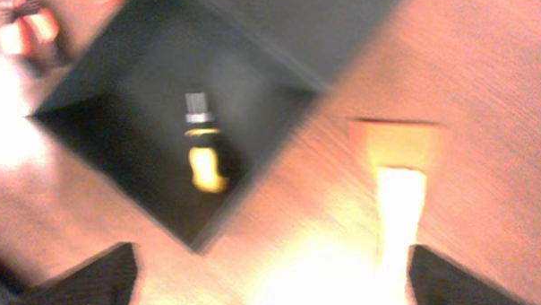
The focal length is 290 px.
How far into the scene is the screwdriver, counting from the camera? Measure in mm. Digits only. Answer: 334
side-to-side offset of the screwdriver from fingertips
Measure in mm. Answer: left: 83
